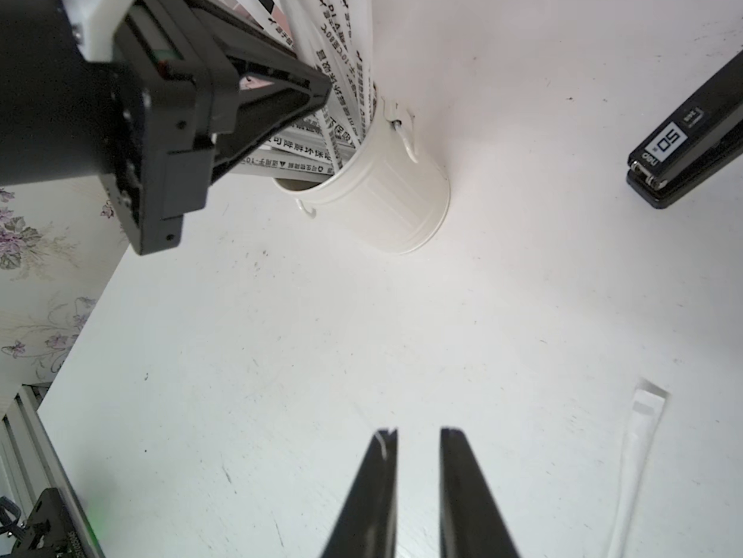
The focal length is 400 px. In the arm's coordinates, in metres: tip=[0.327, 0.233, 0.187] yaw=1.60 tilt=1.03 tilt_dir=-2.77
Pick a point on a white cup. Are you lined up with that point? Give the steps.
White cup: pixel (392, 197)
Where the gripper would land, going straight down: (558, 449)
Gap right in the picture: about -0.074 m
Gap up in the picture: about 0.140 m
Picture right, in the arm's axes = (cos(yaw), sin(yaw)) = (cos(1.60), sin(1.60)) = (-0.029, 1.000)
Picture up, in the arm's axes = (-sin(yaw), cos(yaw)) = (-1.000, -0.029)
Move = gap right * picture right + gap up * picture up = -0.074 * (-0.029, 1.000) + 0.140 * (-1.000, -0.029) = (-0.138, -0.078) m
Goal = tip + move = (0.327, 0.233) + (-0.138, -0.078) = (0.189, 0.155) m
Length of the move = sqrt((-0.138)^2 + (-0.078)^2) = 0.159 m
Lined up (within 0.02 m)? 0.159 >= 0.02, so no
